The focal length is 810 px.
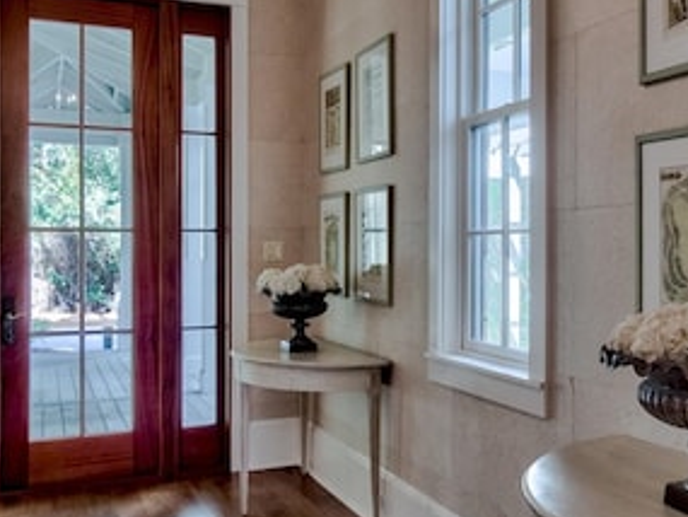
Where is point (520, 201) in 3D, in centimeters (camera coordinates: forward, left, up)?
(276, -61, 20)

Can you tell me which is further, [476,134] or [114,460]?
[114,460]

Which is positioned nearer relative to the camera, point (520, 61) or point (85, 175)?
point (520, 61)

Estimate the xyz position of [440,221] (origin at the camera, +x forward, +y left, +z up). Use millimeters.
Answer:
(3126, -382, 146)

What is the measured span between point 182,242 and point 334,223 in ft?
2.80

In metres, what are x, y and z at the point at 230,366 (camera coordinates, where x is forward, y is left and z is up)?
(4.60, 0.61, -0.59)

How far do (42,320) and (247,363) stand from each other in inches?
47.4

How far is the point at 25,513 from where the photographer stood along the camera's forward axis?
398cm

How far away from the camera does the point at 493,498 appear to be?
2.73 metres

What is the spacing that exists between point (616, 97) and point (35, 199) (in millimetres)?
3105

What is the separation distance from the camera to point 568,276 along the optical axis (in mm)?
2359

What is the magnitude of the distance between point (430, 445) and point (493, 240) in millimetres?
868

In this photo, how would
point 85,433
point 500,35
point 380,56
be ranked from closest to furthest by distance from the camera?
point 500,35 < point 380,56 < point 85,433

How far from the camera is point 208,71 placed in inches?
180

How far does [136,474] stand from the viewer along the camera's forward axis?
4.46 metres

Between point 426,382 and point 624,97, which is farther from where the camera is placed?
point 426,382

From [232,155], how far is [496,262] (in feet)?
6.81

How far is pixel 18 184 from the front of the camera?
4217 millimetres

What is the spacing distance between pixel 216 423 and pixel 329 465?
2.52ft

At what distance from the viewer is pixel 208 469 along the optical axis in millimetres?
4581

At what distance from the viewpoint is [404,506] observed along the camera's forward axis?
335 centimetres

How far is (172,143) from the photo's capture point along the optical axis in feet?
14.6

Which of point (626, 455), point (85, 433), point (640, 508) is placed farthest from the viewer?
point (85, 433)
